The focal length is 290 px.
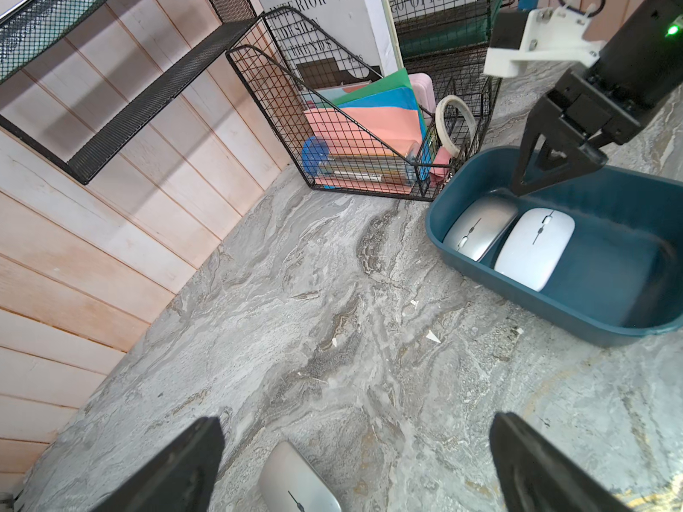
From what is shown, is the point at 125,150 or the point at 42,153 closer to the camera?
the point at 42,153

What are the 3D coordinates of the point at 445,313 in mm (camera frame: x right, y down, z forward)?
(128, 67, 346)

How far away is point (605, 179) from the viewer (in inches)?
11.66

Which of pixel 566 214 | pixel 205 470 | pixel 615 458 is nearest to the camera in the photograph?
pixel 205 470

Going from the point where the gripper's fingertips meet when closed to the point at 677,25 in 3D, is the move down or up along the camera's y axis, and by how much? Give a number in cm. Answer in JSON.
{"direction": "up", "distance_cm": 18.4}

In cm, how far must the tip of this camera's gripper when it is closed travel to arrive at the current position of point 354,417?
26.5

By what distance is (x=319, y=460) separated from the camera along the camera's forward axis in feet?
1.053

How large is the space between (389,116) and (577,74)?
28.1 cm

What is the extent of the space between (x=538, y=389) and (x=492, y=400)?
0.043 m

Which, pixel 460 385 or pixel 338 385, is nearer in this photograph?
pixel 460 385

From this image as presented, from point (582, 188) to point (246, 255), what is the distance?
1.716 feet

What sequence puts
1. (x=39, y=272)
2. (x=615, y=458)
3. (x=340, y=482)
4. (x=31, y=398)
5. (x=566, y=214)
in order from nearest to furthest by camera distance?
(x=615, y=458) < (x=340, y=482) < (x=566, y=214) < (x=39, y=272) < (x=31, y=398)

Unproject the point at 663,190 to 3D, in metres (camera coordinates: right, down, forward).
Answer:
(0.312, -0.059, 0.262)

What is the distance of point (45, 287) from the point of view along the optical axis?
0.477 m

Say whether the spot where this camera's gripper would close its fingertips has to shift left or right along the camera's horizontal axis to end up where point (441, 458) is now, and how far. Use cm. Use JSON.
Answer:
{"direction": "right", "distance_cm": 9.4}

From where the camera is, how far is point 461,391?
29.6 cm

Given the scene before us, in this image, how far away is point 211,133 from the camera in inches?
22.79

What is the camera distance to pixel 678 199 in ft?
0.839

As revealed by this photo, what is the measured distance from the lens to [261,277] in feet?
1.677

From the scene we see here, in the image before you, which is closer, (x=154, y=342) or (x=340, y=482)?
(x=340, y=482)

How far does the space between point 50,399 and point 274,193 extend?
0.520 metres

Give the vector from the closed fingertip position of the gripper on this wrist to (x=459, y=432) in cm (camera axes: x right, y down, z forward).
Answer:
(11.4, 11.4, 18.4)

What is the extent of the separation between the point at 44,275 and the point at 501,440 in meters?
0.645

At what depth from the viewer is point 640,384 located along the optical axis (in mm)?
240

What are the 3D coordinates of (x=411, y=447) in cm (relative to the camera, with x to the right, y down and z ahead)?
(7.3, 18.5, 29.0)

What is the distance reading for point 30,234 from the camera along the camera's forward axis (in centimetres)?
45.3

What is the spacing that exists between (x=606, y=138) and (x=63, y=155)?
25.91 inches
